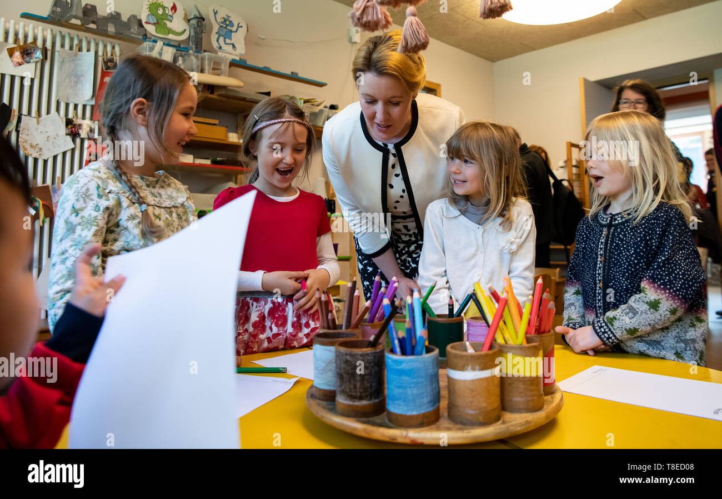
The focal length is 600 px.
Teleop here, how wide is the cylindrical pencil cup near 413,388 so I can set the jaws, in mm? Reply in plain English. The real width of the cylindrical pencil cup near 413,388 is roughly 68 mm.
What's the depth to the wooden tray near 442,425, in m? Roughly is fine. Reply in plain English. The wooden tray near 442,425 lies at roughly 0.78 m from the camera.
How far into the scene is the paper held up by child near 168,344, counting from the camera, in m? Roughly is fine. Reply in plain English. The range from the camera to the paper held up by child near 168,344 is 0.66 m.
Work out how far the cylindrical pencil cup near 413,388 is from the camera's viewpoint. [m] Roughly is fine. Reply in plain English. In this image, the depth of the cylindrical pencil cup near 413,388 is roughly 0.77 m.
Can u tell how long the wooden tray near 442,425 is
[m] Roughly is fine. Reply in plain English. The real-world length of the wooden tray near 442,425 comes to approximately 0.32 m.
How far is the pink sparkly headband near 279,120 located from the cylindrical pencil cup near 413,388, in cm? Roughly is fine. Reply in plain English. The actual distance between the pink sparkly headband near 279,120 and the cylindrical pencil cup near 413,388 is close to 104 cm.
